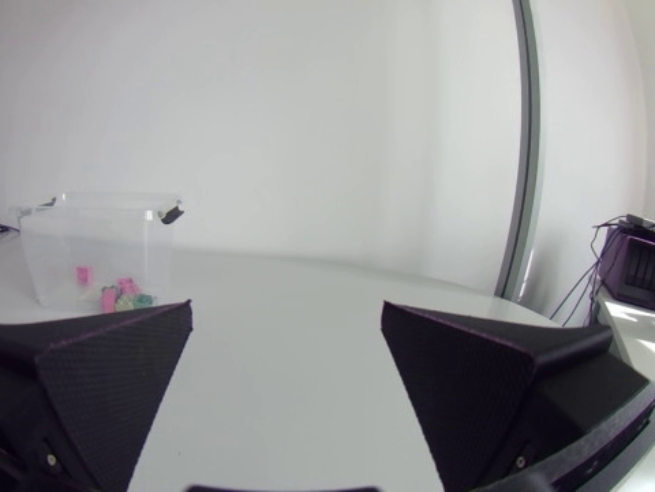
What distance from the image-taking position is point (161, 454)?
20.2 centimetres

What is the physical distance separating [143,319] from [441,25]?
3.231 ft

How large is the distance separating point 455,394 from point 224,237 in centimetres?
78.2

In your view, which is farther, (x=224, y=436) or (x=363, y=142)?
(x=363, y=142)

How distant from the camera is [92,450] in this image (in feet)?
0.131

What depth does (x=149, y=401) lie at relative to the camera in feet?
0.214

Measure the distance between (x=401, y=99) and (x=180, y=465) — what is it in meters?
0.857

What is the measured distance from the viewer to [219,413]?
0.892ft

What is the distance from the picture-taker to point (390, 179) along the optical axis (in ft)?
2.614

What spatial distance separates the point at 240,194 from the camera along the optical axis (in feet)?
2.491

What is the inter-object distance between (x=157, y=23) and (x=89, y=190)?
52.2 cm

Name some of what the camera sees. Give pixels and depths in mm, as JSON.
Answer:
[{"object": "container", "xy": [96, 246], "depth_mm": 347}]

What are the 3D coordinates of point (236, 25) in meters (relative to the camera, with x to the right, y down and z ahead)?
(-0.220, -0.574, 0.633)

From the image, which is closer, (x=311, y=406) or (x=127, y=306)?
(x=311, y=406)

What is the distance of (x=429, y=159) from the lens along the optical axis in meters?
0.795

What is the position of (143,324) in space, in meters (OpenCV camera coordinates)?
(-0.045, 0.020, 0.065)

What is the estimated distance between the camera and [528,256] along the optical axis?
628 millimetres
